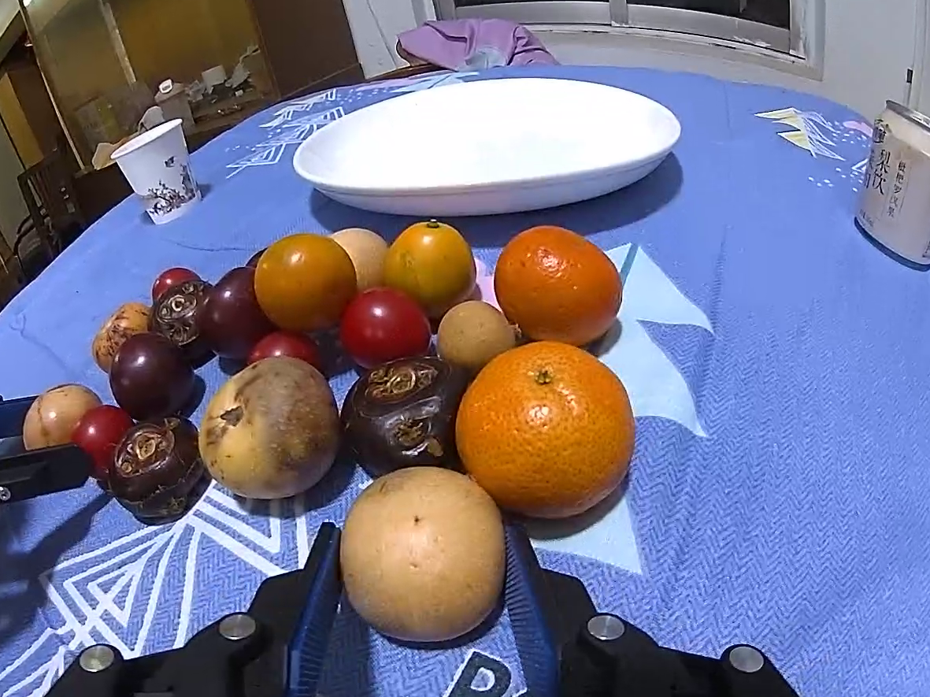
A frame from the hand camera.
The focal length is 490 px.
Measured across, the orange at (x=545, y=421) comes to 4.6 cm.
The real width of the tan fruit at (x=422, y=539) is roughly 3.8 cm.
Of the white oval plate and the tan fruit at (x=422, y=539), the camera is closer to the tan fruit.
